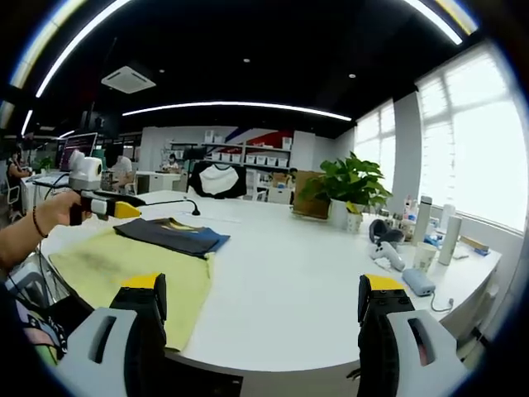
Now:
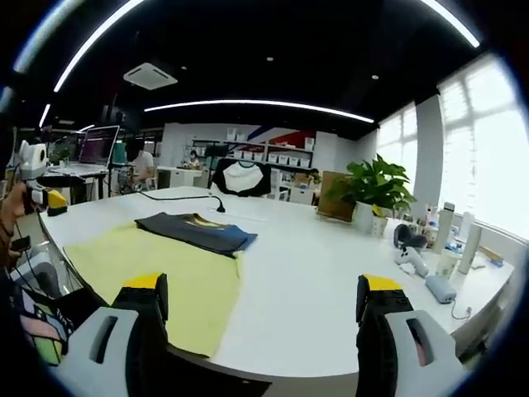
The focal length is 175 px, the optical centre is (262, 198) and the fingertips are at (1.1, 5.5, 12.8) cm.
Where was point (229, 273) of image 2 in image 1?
[200, 274]
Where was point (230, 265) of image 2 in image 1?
[201, 266]
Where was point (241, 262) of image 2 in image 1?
[212, 263]
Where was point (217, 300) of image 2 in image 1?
[189, 299]
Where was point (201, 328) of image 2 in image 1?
[174, 325]
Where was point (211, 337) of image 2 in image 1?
[181, 333]
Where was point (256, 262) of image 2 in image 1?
[228, 263]
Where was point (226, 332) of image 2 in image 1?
[195, 328]
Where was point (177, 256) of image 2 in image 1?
[152, 260]
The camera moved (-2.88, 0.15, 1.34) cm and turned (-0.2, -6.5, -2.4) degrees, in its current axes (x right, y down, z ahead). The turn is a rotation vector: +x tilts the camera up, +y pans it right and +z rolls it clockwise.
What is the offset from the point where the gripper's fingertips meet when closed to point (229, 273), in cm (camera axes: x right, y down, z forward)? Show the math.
In image 1: (200, 274)
Lens distortion: too large to triangulate
Estimated depth: about 29.5 cm
Right of the camera: about -6.0 cm
Down from the camera: about 13.8 cm
Offset = (right, down, depth) - fingertips = (-6.0, 13.8, 29.5) - (1.1, 5.5, 12.8) = (-7.1, 8.3, 16.7) cm
Would closing now pinch that exact spot? no
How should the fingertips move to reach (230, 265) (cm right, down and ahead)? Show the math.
In image 1: (201, 266)
Lens distortion: too large to triangulate
Estimated depth: about 32.4 cm
Right of the camera: about -6.3 cm
Down from the camera: about 13.2 cm
Offset = (right, down, depth) - fingertips = (-6.3, 13.2, 32.4) - (1.1, 5.5, 12.8) = (-7.4, 7.7, 19.6) cm
Would closing now pinch that exact spot? no
